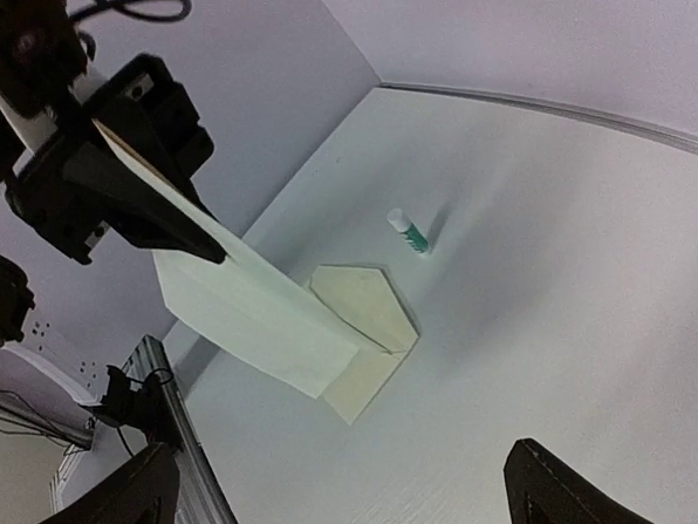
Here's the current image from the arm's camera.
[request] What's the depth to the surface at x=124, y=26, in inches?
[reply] 20.5
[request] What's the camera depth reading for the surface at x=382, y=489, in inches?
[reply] 14.6
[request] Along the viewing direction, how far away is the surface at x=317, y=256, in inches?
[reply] 24.7
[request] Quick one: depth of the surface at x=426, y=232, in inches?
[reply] 20.5
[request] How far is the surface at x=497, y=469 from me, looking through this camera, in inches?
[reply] 12.6
